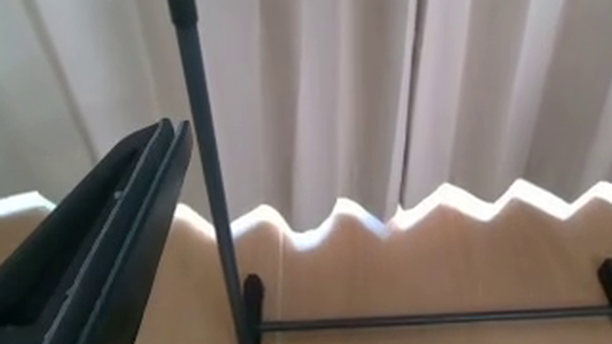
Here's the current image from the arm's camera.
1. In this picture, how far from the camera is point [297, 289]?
52.5 inches
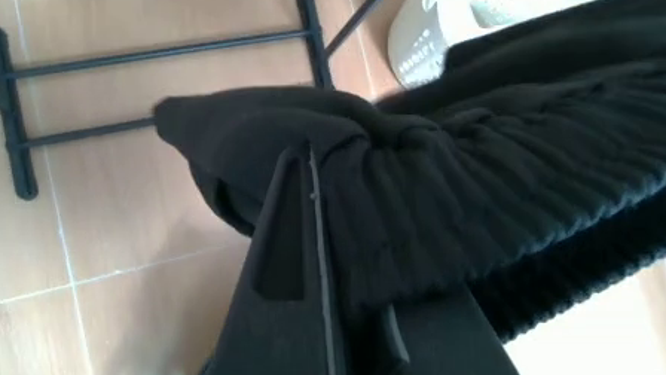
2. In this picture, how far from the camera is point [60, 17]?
43.8 inches
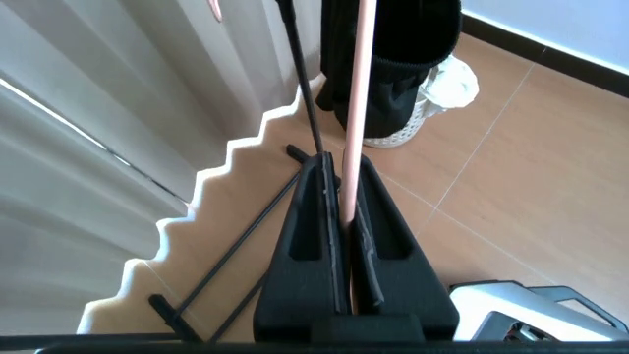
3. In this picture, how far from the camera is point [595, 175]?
45.6 inches
